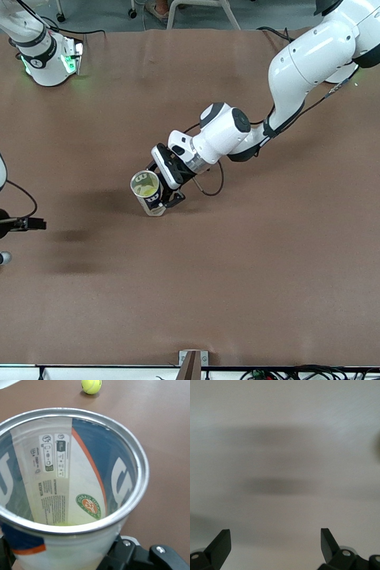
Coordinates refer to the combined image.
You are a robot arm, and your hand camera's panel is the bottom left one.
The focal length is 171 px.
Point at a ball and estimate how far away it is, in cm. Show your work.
Position in the image: (91, 382)
Edges: (81, 383), (101, 383)
Size in the image = 101 - 81 = 20 px
True size ≈ 6.7 cm
Distance from the camera = focal length × true size / size in the image = 171 × 6.7 / 20 = 57.3 cm
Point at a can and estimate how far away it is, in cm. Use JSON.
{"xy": [60, 490], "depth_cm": 18.5}
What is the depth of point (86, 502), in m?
0.188
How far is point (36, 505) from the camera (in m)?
0.185
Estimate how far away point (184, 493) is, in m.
0.323
